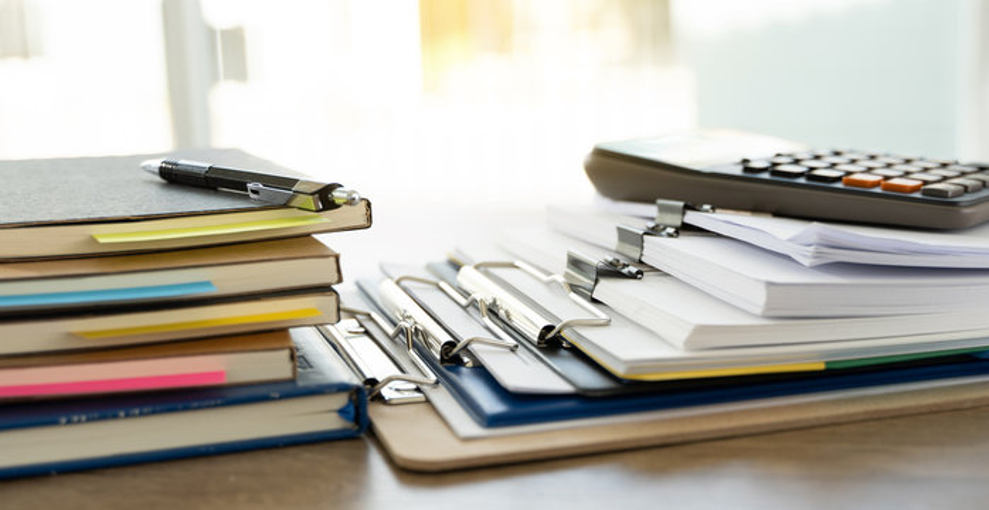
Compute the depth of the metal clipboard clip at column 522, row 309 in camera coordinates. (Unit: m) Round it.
0.77m
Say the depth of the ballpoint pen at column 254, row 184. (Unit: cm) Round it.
71cm
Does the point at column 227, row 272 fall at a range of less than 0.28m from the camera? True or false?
False
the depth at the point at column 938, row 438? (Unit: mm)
686mm
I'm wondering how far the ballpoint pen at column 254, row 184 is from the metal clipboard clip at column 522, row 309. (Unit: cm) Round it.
15cm
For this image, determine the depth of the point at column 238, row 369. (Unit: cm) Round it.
67cm
